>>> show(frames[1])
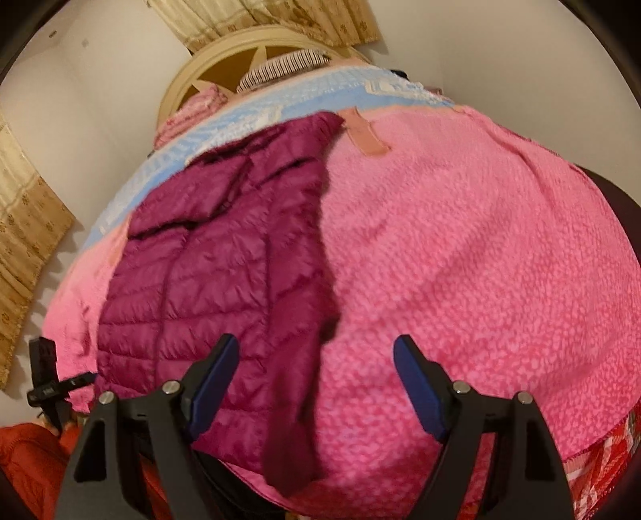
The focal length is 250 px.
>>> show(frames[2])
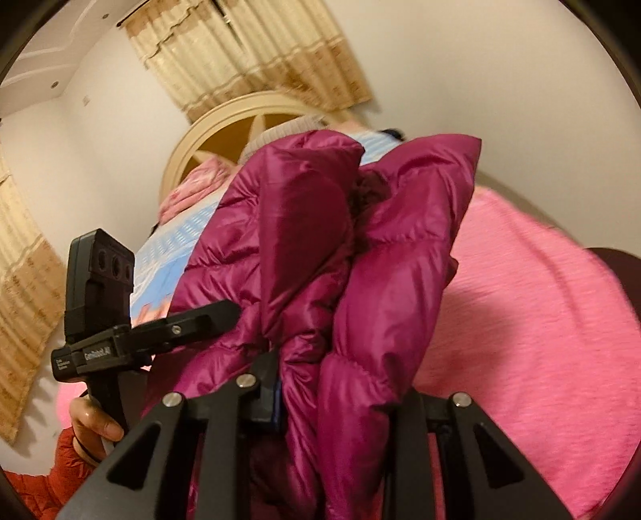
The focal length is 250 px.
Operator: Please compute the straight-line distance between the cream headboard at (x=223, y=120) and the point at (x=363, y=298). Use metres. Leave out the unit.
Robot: 2.005
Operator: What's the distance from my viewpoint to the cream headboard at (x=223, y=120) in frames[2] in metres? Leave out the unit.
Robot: 1.530
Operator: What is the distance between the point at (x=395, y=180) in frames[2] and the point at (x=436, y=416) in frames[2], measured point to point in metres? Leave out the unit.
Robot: 0.102
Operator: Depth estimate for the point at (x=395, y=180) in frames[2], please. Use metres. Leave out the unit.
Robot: 0.108
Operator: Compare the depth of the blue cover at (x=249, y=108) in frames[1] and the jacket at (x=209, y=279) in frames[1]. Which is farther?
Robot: blue cover
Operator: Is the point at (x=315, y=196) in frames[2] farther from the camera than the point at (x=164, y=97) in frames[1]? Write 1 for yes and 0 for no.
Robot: 0
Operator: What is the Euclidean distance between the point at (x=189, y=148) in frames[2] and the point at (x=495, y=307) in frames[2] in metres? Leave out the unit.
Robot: 2.176
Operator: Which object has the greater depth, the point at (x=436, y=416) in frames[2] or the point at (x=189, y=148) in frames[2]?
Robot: point at (x=189, y=148) in frames[2]
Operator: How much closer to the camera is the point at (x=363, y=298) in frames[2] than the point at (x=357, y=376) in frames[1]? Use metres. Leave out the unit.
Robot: 0.045
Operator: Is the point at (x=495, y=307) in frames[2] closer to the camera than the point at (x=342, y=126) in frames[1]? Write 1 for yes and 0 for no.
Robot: 1
